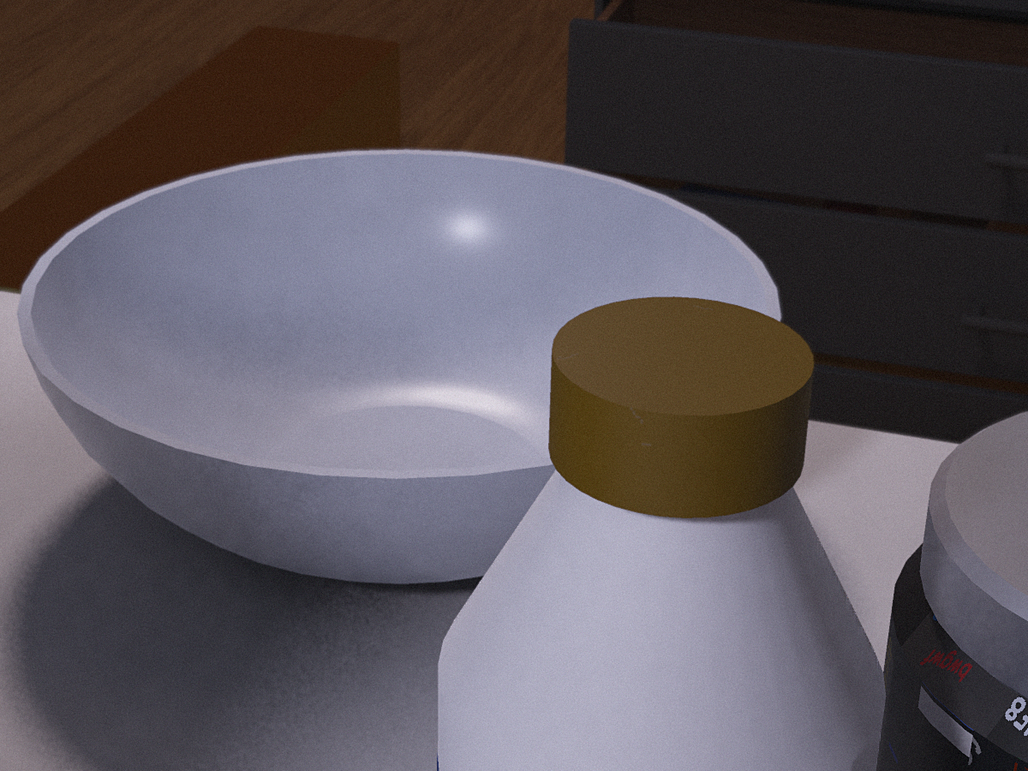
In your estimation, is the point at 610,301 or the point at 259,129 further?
the point at 259,129

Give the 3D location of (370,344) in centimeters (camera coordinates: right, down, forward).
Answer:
(-3.8, -1.1, 52.5)

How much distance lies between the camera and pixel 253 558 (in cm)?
42.3

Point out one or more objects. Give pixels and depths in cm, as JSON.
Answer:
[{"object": "bowl", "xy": [351, 344], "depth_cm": 52.4}]

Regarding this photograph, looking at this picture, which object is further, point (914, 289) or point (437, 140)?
point (437, 140)

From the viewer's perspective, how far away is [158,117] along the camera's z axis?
7.221ft

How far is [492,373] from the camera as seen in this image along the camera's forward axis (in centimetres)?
52.0

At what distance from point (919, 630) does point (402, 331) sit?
10.46 inches

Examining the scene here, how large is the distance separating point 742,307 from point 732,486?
0.092 feet

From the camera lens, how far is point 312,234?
0.529m

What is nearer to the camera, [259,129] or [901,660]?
[901,660]

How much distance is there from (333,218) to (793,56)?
1033 mm

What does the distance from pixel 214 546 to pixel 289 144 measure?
1736 mm

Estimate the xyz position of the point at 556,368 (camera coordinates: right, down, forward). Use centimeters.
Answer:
(0.5, -0.2, 22.7)

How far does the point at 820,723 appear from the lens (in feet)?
0.761

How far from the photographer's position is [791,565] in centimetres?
23.1

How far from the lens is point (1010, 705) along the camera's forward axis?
26.4 cm

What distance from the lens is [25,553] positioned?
0.454 metres
